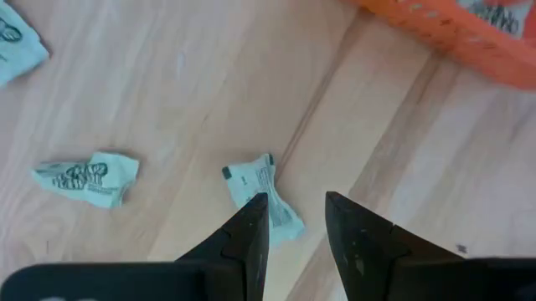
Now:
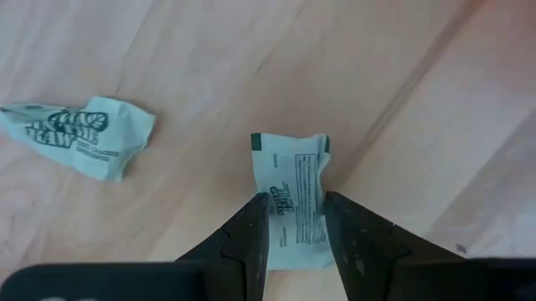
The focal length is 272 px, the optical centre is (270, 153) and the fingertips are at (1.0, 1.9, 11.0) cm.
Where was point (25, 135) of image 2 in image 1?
[52, 185]
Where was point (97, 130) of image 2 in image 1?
[101, 175]
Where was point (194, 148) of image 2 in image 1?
[169, 178]
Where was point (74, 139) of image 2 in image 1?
[85, 183]
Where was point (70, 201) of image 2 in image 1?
[87, 225]
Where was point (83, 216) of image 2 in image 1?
[97, 234]
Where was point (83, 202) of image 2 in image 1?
[96, 224]
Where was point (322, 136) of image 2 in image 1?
[266, 155]
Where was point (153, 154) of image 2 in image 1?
[141, 185]
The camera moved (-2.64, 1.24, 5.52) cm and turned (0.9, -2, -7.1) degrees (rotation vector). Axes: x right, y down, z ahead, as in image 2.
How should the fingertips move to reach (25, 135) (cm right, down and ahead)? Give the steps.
Same point in image 1: (52, 185)
Lens distortion: small
Corrected for the turn = (52, 185) rotated by (-0.9, 2, 7.1) degrees = (64, 162)
Parallax in x = 64 - 25 = 39 px
Pixels from centre = 64 - 270 = -206 px
Depth = (focal length * move right - pixels from centre * move ahead) / parallax = (272 * (-2.64) - (-206) * 5.52) / 39 = (-718.08 - (-1137.12)) / 39 = 419.04 / 39 = 10.7 cm
Right of the camera = (x - centre x) * depth / focal length = (25 - 270) * 10.7 / 272 = -9.6 cm
Down from the camera = (y - centre y) * depth / focal length = (135 - 153) * 10.7 / 272 = -0.7 cm
Offset = (right, down, depth) - fingertips = (-9.6, -0.7, 10.7) - (1.0, 1.9, 11.0) = (-10.6, -2.6, -0.3) cm
Between the fingers? no
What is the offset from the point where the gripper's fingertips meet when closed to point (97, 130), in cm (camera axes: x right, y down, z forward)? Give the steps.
Same point in image 1: (101, 175)
Lens distortion: small
Corrected for the turn = (101, 175) rotated by (-0.9, 2, 7.1) degrees = (112, 159)
Parallax in y = 159 - 130 = 29 px
Pixels from centre = 159 - 153 = 6 px
Depth = (focal length * move down - pixels from centre * move ahead) / parallax = (272 * 1.24 - 6 * 5.52) / 29 = (337.28 - 33.12) / 29 = 304.16 / 29 = 10.5 cm
Right of the camera = (x - centre x) * depth / focal length = (97 - 270) * 10.5 / 272 = -6.7 cm
Down from the camera = (y - centre y) * depth / focal length = (130 - 153) * 10.5 / 272 = -0.9 cm
Offset = (right, down, depth) - fingertips = (-6.7, -0.9, 10.5) - (1.0, 1.9, 11.0) = (-7.7, -2.8, -0.5) cm
Between the fingers? no
